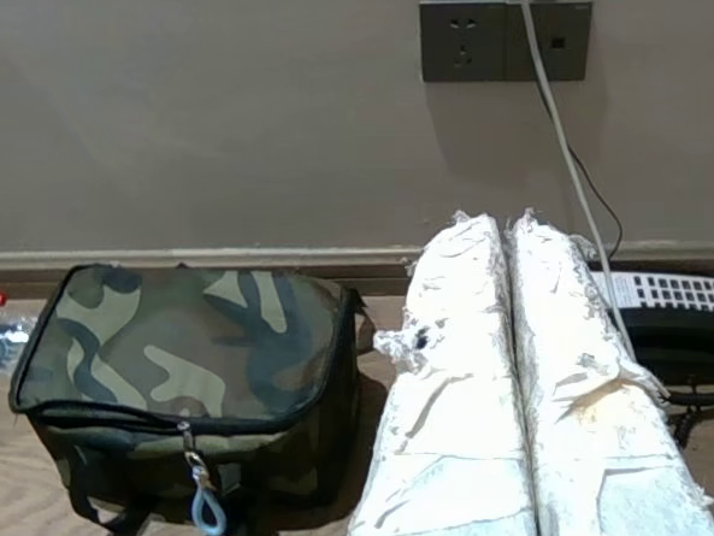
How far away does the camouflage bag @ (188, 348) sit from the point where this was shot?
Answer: 0.796 m
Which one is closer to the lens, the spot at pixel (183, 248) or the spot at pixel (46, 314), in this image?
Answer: the spot at pixel (46, 314)
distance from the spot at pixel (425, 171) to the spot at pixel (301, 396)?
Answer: 0.333 m
